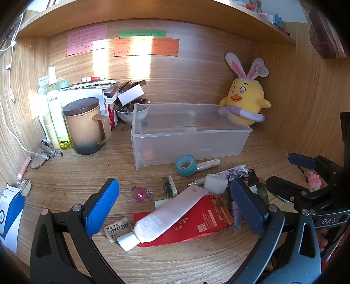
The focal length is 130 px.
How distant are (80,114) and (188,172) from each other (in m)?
0.233

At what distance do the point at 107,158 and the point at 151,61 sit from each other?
32.0cm

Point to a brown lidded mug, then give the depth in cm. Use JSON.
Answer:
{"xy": [85, 125], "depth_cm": 22.5}

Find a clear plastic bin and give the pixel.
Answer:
(190, 133)

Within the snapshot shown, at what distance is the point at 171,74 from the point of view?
413mm

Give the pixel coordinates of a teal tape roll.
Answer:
(185,164)

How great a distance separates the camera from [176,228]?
0.153 meters

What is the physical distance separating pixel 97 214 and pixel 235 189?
10.1cm

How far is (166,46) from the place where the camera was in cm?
35.4

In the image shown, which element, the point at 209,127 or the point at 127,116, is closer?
the point at 127,116

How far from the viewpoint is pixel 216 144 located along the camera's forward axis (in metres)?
0.268

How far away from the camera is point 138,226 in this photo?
139 millimetres

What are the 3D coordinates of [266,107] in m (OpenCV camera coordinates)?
(0.288, -0.105, 0.340)

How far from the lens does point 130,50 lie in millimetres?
333

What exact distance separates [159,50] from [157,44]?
0.070ft

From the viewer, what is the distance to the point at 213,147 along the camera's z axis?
10.67 inches

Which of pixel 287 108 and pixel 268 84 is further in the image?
pixel 268 84

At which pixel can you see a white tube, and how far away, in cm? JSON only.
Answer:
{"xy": [168, 216], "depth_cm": 15.6}

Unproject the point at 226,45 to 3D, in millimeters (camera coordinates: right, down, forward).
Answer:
(193, -357, 380)

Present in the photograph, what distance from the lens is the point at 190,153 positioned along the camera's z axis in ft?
0.866

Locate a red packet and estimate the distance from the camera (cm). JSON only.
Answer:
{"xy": [196, 220], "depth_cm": 15.6}

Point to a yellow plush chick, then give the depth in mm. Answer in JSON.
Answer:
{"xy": [243, 102], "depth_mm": 380}
